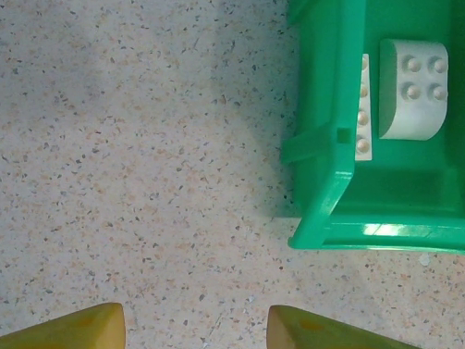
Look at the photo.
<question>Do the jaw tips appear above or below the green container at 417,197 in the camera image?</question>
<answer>Below</answer>
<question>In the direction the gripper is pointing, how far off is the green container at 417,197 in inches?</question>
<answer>5.6in</answer>
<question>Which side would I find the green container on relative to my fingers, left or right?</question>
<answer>Right</answer>
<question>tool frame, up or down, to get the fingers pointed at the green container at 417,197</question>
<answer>Down</answer>
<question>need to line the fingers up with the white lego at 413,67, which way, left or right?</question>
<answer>Right</answer>
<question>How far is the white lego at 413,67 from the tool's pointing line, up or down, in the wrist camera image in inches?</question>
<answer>Up 1.7in</answer>
